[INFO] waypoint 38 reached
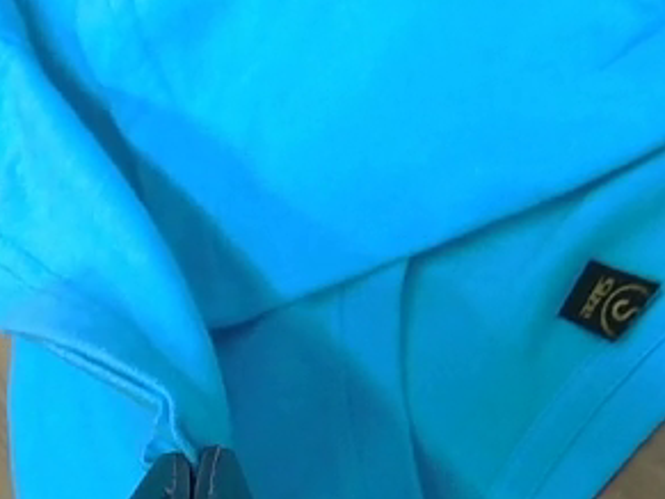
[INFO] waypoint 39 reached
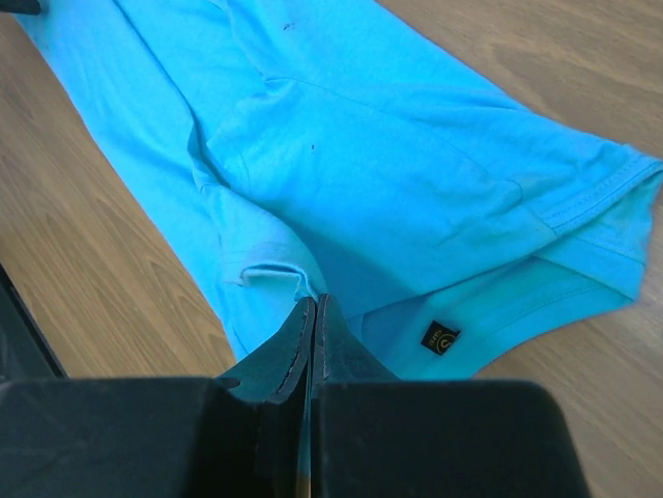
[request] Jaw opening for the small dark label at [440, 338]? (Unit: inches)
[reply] 0.6 in
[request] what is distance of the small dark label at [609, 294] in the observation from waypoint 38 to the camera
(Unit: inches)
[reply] 8.2 in
